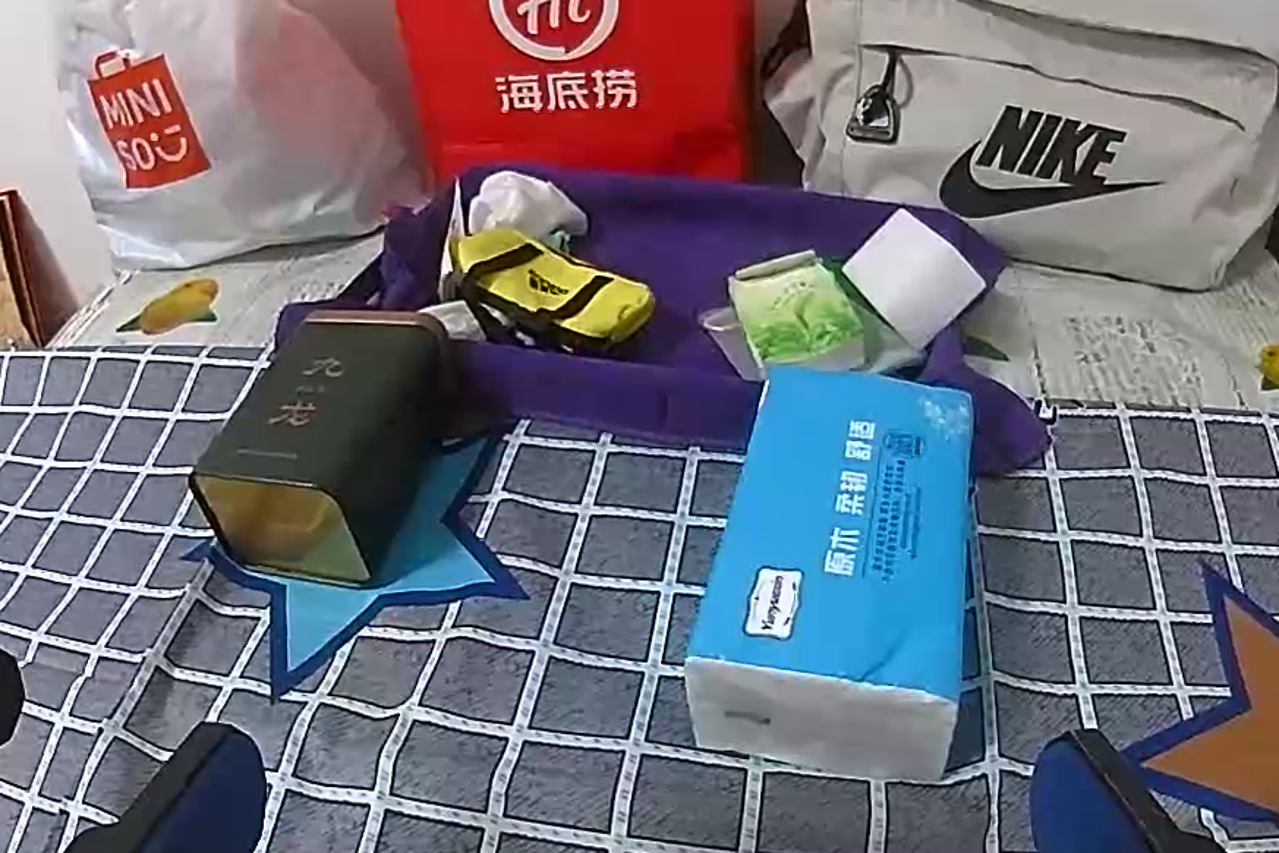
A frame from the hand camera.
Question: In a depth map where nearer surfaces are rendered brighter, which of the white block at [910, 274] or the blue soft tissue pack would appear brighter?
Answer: the blue soft tissue pack

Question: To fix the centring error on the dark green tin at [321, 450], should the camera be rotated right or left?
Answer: left

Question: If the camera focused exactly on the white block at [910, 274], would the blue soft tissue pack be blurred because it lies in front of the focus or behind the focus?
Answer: in front of the focus

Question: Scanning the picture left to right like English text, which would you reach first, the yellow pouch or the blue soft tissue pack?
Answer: the yellow pouch

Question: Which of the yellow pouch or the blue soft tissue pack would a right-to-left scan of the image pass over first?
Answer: the blue soft tissue pack

